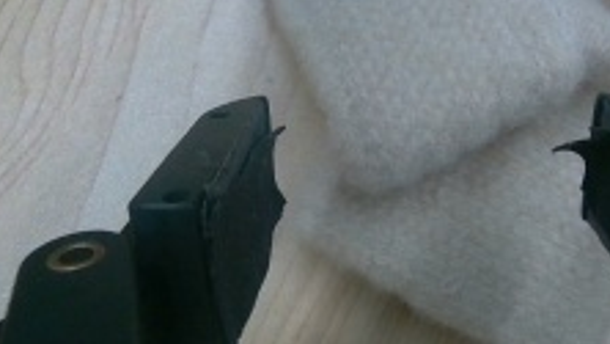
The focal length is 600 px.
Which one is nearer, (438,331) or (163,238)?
(163,238)

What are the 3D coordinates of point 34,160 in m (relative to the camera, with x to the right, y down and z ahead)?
(-0.062, -0.003, 0.149)

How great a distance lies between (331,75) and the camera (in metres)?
0.133

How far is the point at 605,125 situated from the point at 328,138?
0.226 ft

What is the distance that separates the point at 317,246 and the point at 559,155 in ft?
0.196

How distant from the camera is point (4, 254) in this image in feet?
0.470

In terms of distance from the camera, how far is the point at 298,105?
150 millimetres

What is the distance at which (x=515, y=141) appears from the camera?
0.134m

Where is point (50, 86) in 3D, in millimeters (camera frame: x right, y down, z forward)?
(-61, -21, 155)

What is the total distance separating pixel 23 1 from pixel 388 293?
0.118m

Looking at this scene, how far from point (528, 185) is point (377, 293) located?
0.042 meters

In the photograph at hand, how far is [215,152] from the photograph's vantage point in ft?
0.290

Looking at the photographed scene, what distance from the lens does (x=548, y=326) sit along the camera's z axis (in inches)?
4.76

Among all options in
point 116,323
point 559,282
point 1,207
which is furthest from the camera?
point 1,207

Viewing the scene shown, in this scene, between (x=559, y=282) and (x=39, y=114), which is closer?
(x=559, y=282)

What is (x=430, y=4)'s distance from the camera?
133 millimetres

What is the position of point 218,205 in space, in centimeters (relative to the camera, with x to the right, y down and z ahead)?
(-1.1, 0.4, 7.8)

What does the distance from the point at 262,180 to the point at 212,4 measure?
0.261 feet

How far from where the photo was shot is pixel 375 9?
13.6cm

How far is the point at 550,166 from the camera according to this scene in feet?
0.426

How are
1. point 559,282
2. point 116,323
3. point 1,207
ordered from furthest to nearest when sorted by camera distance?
1. point 1,207
2. point 559,282
3. point 116,323

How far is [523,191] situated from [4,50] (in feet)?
0.430

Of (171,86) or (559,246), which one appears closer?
(559,246)
